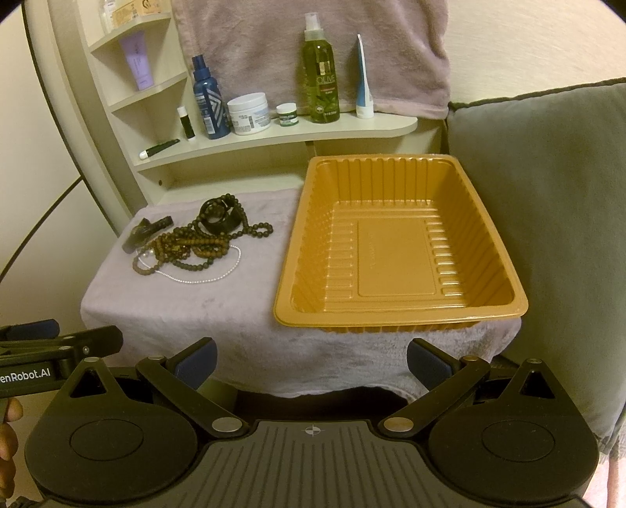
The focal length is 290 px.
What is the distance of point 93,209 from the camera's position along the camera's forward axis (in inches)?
21.09

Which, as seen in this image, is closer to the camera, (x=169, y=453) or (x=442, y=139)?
(x=169, y=453)

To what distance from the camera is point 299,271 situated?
266mm

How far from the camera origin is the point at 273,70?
0.38 meters

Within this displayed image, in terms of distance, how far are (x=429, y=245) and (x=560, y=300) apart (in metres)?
0.18

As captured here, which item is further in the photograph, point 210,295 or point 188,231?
point 188,231

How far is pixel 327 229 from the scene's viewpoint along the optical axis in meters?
0.37

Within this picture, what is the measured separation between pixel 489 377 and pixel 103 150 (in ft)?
2.44

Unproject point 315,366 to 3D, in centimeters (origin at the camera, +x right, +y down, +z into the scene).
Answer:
(0.0, 11.3, 33.0)

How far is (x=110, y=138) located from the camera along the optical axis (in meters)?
0.48

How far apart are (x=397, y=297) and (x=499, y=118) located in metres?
0.27

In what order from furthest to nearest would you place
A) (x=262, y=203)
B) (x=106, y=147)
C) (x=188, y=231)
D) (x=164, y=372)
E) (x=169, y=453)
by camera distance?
(x=106, y=147)
(x=262, y=203)
(x=188, y=231)
(x=164, y=372)
(x=169, y=453)

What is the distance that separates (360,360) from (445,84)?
433 mm

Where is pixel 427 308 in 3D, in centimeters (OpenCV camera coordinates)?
(11.9, 4.0, 29.3)

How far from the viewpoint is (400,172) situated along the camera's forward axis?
38.6 cm

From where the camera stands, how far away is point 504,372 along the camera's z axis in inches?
2.98

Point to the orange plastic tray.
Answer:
(395, 313)

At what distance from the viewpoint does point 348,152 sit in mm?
476
